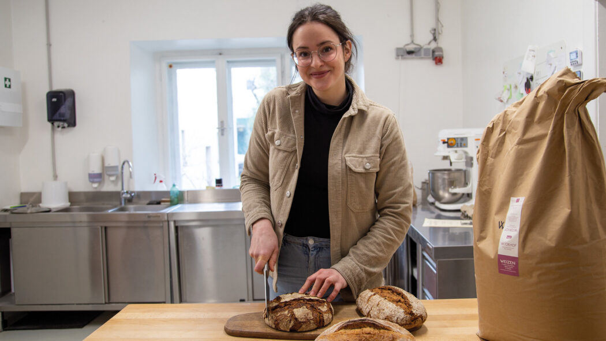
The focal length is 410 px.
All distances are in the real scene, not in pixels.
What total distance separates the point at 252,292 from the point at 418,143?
171 centimetres

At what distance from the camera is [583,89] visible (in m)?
0.66

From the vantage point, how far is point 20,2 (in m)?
3.21

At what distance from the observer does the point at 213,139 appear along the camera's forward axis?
3674 millimetres

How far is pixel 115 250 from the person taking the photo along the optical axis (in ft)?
9.30

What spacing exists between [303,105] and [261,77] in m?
2.50

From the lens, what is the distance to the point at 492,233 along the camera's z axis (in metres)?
0.77

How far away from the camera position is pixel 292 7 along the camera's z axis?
3207 millimetres

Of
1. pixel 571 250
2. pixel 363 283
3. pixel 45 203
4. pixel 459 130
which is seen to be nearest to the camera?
pixel 571 250

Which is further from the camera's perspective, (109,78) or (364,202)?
(109,78)

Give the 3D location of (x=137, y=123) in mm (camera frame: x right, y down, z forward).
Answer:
(-1363, -382, 3336)

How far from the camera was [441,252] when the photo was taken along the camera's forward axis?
169 cm

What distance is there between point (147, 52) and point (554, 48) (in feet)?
10.0

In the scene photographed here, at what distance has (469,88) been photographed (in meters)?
3.06

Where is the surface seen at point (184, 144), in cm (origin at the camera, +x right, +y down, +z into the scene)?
(-108, -24, 371)

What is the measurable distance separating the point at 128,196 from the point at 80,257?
606 mm

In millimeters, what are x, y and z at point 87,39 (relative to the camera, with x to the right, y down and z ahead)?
(-1717, -1046, 3234)

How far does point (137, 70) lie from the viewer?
11.0 feet

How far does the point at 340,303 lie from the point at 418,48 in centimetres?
256

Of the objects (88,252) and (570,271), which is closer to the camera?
(570,271)

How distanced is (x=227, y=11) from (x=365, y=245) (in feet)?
8.70

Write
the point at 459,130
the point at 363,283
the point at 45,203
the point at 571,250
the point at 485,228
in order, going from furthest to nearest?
the point at 45,203, the point at 459,130, the point at 363,283, the point at 485,228, the point at 571,250

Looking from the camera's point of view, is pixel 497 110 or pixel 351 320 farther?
pixel 497 110
